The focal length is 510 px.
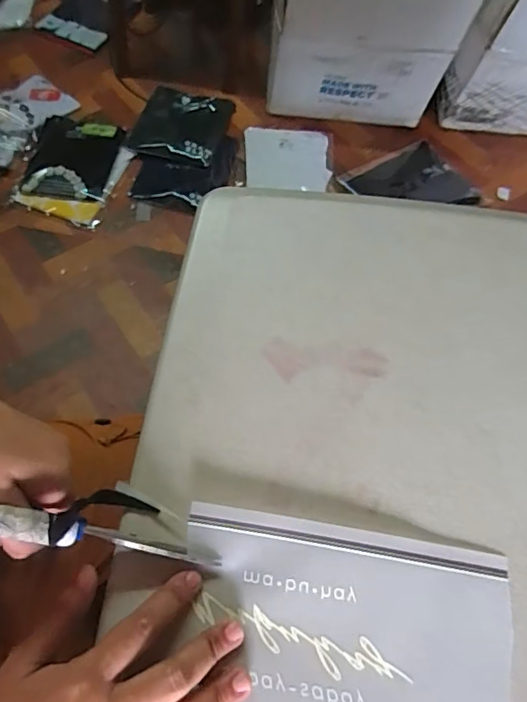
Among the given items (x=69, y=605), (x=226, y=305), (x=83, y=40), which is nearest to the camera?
(x=69, y=605)

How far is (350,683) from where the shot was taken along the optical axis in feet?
1.036

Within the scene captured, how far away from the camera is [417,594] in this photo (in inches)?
13.38

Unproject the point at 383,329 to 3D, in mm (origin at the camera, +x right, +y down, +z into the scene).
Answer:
(86, -18, 413)

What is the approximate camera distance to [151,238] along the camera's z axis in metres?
1.177

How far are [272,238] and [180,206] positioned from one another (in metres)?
0.824

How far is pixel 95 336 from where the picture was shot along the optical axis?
1.066 metres

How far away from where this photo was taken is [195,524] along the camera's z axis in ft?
1.084

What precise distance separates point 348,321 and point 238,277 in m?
0.092

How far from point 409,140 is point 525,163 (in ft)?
0.926

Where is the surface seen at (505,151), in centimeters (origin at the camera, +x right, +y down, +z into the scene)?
(59.7, -51.9, 143.0)

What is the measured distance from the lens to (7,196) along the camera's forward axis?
1.147 m

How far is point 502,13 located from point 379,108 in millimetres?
300

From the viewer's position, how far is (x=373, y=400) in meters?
0.393

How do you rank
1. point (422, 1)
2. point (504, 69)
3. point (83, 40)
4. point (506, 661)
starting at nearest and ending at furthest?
point (506, 661) < point (422, 1) < point (504, 69) < point (83, 40)

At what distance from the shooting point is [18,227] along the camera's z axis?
1132 mm

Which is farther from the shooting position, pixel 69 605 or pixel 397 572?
pixel 397 572

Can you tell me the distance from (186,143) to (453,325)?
40.20 inches

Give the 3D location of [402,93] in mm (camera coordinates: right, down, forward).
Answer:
(320, -632, 1307)

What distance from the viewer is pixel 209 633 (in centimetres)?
30.1

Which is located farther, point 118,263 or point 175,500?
point 118,263

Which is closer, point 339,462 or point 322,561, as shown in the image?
point 322,561

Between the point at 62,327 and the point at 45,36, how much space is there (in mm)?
889
